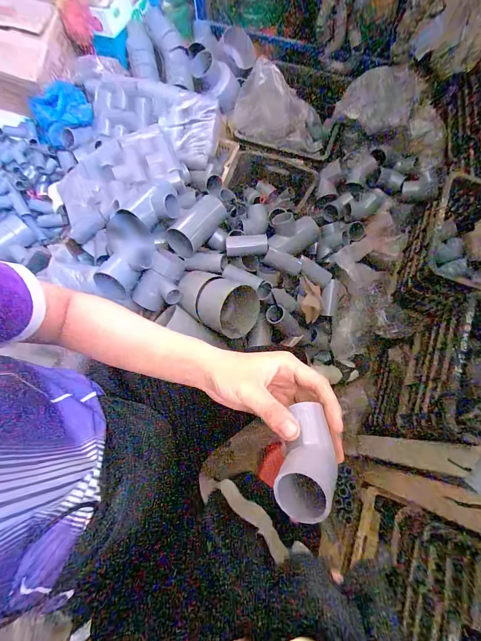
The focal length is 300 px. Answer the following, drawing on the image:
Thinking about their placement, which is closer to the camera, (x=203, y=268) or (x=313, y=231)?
(x=203, y=268)

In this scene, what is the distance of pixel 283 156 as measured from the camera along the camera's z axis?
44.77 inches

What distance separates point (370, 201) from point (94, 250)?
1008 mm

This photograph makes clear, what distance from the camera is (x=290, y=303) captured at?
34.33 inches

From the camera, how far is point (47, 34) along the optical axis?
1021mm

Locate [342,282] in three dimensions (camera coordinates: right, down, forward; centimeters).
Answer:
(34.2, -12.9, 99.4)

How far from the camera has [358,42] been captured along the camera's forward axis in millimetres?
1155

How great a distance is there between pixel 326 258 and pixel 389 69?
74.5 centimetres

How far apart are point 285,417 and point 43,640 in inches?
39.00

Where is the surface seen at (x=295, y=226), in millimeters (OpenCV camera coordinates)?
(175, -300, 939)

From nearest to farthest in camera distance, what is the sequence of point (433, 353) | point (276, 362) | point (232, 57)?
point (276, 362) → point (433, 353) → point (232, 57)

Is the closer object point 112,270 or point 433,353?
point 433,353

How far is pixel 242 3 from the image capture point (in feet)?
3.886

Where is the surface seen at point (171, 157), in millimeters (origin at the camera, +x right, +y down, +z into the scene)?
(-253, -596, 1077)

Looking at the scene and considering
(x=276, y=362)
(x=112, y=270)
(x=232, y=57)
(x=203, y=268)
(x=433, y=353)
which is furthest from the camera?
(x=232, y=57)

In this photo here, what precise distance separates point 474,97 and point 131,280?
4.127ft

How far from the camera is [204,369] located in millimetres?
292

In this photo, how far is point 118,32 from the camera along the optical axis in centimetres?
110.7

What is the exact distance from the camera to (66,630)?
0.733 meters

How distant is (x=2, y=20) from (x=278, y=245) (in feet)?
4.363

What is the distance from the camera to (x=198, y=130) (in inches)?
41.57

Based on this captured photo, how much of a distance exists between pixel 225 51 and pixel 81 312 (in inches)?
57.27

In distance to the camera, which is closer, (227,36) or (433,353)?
(433,353)
